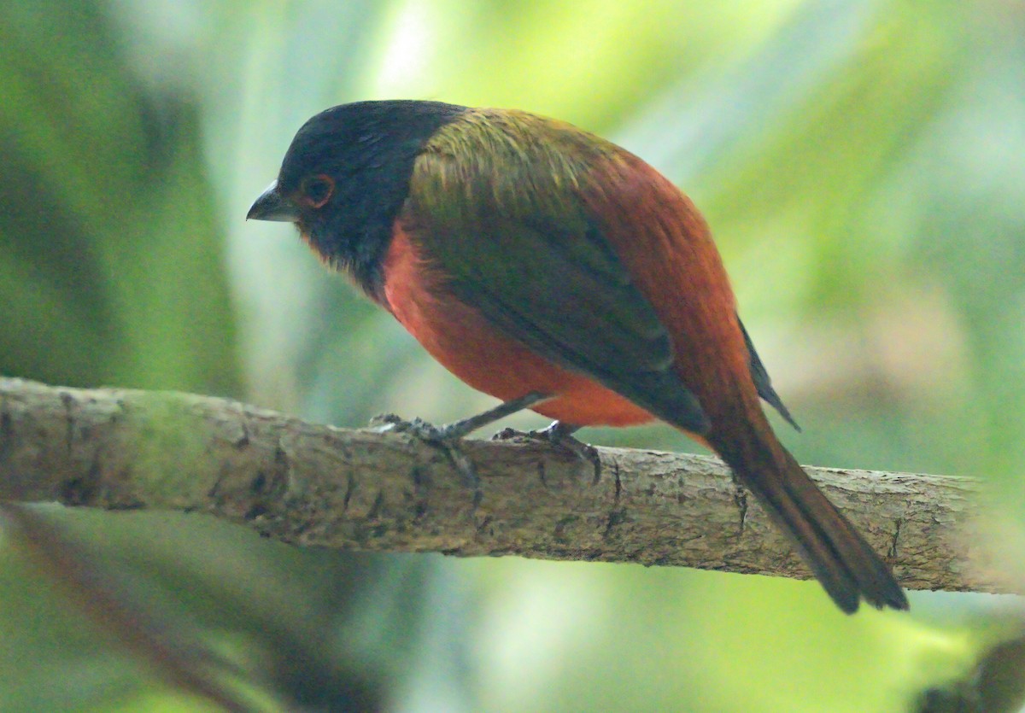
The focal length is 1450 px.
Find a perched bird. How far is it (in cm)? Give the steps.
Location: (555, 290)
Edge pixels: (314, 116), (904, 598)
Span in pixels = √((904 − 314)² + (598 − 116)²) = 762 px
Real span ≈ 12.3 cm
Distance from the camera = focal length × real span ÷ span in pixels = 1450 × 12.3 ÷ 762 = 23.4 cm
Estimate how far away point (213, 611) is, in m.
0.22
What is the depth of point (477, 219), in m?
0.23
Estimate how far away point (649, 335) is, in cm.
22.5
